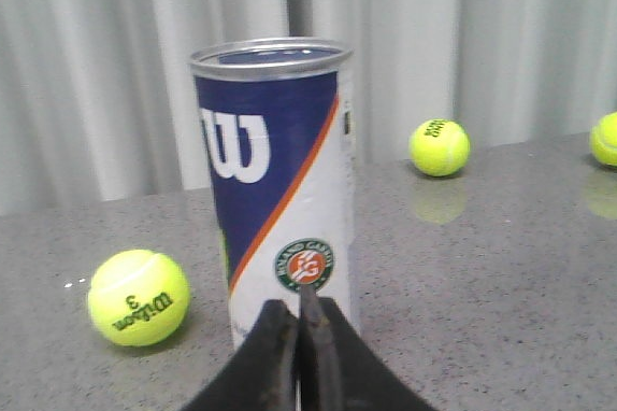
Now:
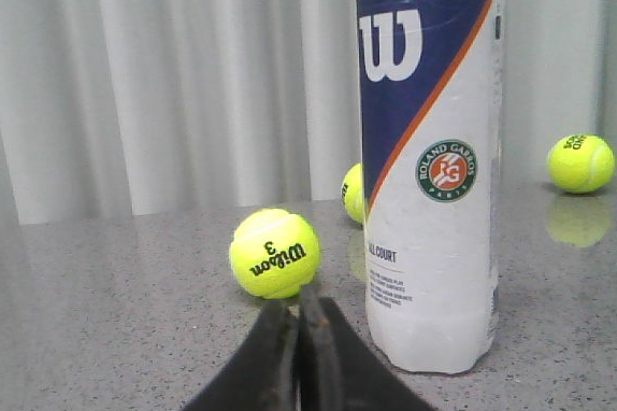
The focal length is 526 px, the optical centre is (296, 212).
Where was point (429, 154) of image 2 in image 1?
[286, 252]
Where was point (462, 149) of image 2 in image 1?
[319, 245]
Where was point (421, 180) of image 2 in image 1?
[280, 276]
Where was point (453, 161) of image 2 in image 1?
[310, 258]
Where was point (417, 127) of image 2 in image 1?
[271, 227]
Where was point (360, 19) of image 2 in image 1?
[202, 109]
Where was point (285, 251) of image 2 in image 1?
[149, 303]
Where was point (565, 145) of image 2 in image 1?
[426, 132]
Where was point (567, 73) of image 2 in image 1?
[429, 54]
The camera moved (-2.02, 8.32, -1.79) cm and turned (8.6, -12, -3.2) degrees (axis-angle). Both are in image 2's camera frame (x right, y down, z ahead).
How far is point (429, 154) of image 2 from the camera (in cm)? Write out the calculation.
In image 1: (286, 252)
Lens distortion: small
Without the rotation = (286, 252) rotated by (-8.6, 12, 3.2) degrees = (394, 337)
Parallax in y = 337 - 154 = 183 px
Pixels from centre = 337 - 212 = 125 px
Depth = (focal length × move down - pixels from centre × move ahead) / parallax = (526 × 8.32 - 125 × (-1.79)) / 183 = (4376.32 - (-223.75)) / 183 = 4600.07 / 183 = 25.1 cm
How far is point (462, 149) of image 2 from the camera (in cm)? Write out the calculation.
In image 1: (319, 245)
Lens distortion: small
Without the rotation = (319, 245) rotated by (-8.6, 12, 3.2) degrees = (430, 333)
Parallax in y = 333 - 149 = 184 px
Pixels from centre = 333 - 212 = 121 px
Depth = (focal length × move down - pixels from centre × move ahead) / parallax = (526 × 8.32 - 121 × (-1.79)) / 184 = (4376.32 - (-216.59)) / 184 = 4592.91 / 184 = 25.0 cm
